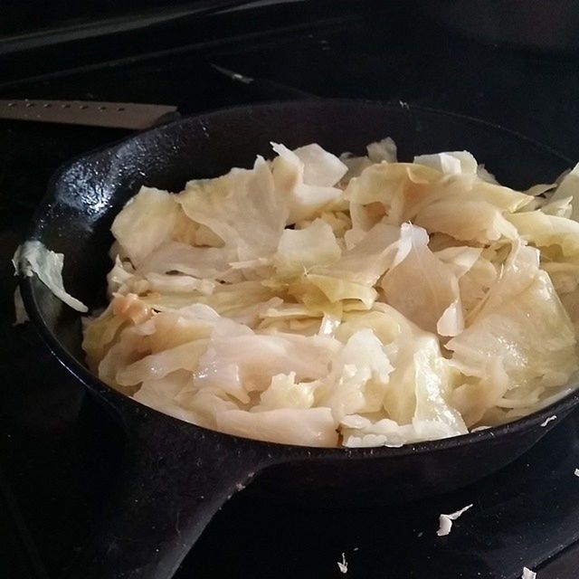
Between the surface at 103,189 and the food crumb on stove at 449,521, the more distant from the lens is the surface at 103,189.
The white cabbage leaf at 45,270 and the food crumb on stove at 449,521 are 0.228 m apart.
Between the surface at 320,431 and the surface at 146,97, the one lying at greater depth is the surface at 146,97.
